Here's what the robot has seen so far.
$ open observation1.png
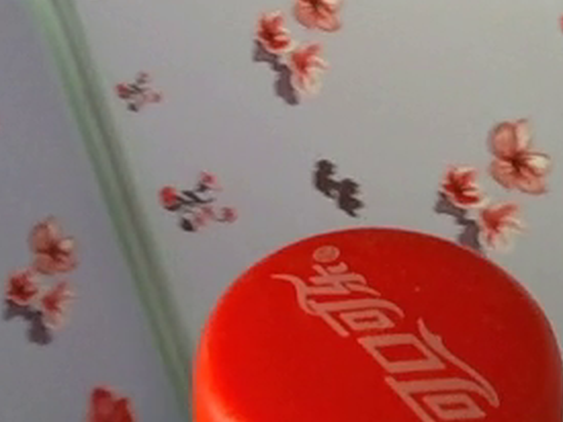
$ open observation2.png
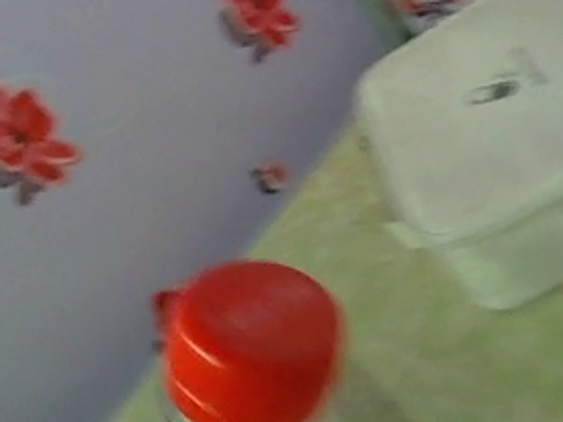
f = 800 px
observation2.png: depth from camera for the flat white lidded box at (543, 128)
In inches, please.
Close to 21.4 inches.
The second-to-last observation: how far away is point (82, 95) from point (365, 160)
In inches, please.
Straight line: 15.1 inches.
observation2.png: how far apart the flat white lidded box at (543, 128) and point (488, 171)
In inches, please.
I get 1.9 inches.
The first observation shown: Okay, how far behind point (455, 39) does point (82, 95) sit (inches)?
Estimated 11.9 inches.
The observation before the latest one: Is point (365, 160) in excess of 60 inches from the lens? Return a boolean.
false
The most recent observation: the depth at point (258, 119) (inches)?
Depth: 34.0 inches.
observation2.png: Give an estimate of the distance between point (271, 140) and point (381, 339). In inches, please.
12.5 inches or so.
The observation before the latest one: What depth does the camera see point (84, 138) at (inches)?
39.0 inches or so.
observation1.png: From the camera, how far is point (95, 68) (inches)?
About 38.2 inches.
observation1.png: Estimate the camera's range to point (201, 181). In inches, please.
I'd estimate 36.9 inches.
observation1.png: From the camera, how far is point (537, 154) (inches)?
It's 26.2 inches away.
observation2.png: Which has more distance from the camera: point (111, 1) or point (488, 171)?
Point (111, 1).
